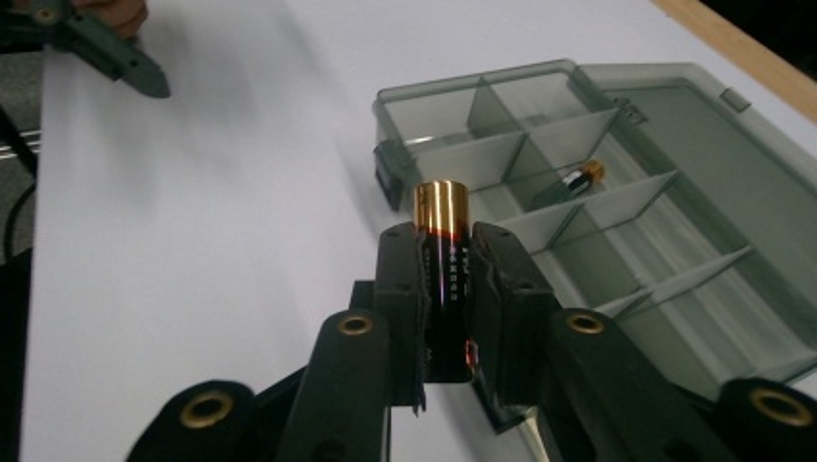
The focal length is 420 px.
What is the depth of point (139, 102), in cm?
25.8
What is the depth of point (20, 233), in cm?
89.9
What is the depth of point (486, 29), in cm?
34.3
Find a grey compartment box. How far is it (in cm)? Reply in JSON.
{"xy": [677, 251], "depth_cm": 22.9}
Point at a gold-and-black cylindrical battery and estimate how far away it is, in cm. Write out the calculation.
Position in the image: (440, 197)
Edge pixels: (440, 181), (449, 381)
Apparent size = √((449 − 440)² + (381 − 181)²) = 200 px
Physical size ≈ 4.4 cm
Distance from the camera = focal length × physical size ÷ apparent size = 420 × 4.4 ÷ 200 = 9.2 cm
